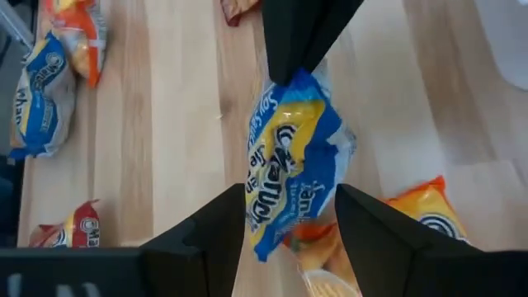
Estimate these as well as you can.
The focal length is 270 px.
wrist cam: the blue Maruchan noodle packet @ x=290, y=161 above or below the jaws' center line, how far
1.0cm up.

